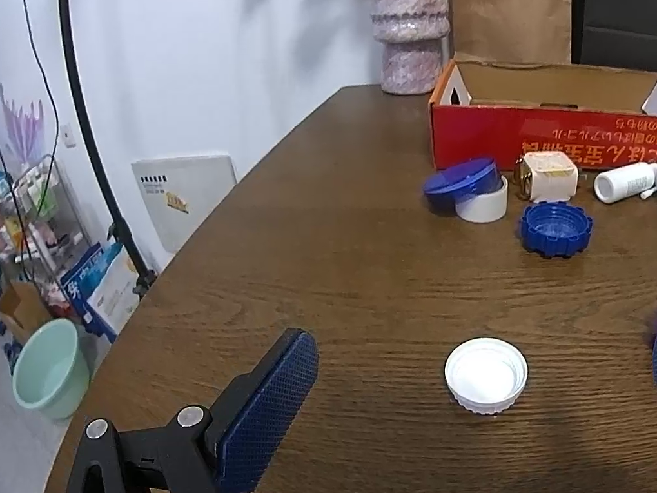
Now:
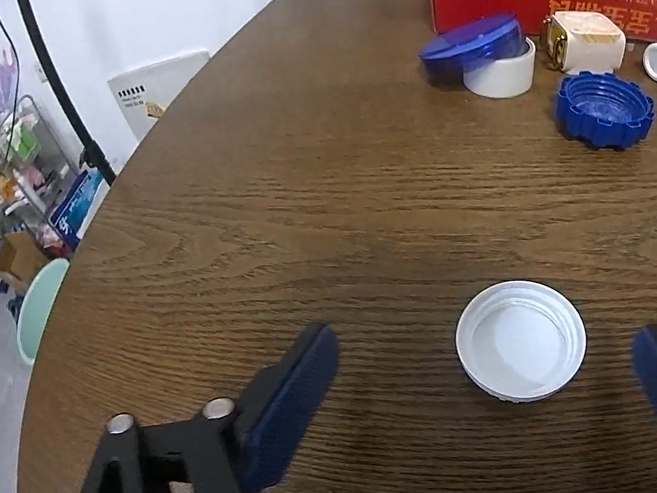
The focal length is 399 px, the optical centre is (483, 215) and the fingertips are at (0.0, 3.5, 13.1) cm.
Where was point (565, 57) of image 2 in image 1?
[531, 190]
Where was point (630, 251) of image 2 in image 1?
[567, 324]
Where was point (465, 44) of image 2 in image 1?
[456, 183]
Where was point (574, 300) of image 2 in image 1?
[524, 354]
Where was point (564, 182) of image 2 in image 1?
[523, 281]
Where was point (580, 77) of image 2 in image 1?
[539, 206]
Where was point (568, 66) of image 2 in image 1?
[534, 196]
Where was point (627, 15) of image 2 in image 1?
[583, 150]
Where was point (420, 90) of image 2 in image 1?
[422, 216]
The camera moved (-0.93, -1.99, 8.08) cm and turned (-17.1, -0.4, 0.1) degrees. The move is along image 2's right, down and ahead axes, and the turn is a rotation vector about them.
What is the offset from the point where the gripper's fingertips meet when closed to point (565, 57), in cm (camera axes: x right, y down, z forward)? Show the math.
Match in image 1: (531, 190)
Lens distortion: too large to triangulate
Estimated depth ~ 23.9 cm
Right of the camera ~ 5.3 cm
Down from the camera ~ -10.2 cm
From the fingertips = (right, down, depth) - fingertips = (5.3, -10.2, 23.9) - (0.0, 3.5, 13.1) = (5.3, -13.7, 10.8) cm
Between the fingers? no
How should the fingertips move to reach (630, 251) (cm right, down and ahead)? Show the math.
Match in image 1: (567, 324)
Lens distortion: small
Corrected for the turn = (567, 324) rotated by (17.1, 0.4, -0.1) degrees = (567, 202)
Shift in x = 567 - 630 = -63 px
Pixels from centre = 567 - 483 = 84 px
Depth = (focal length * move right - pixels from centre * move ahead) / shift = (399 * (-0.93) - 84 * 8.08) / (-63) = (-371.07 - 678.72) / (-63) = -1049.79 / (-63) = 16.7 cm
Right of the camera ~ 6.5 cm
Down from the camera ~ 1.6 cm
From the fingertips = (right, down, depth) - fingertips = (6.5, 1.6, 16.7) - (0.0, 3.5, 13.1) = (6.5, -1.9, 3.6) cm
Between the fingers? no
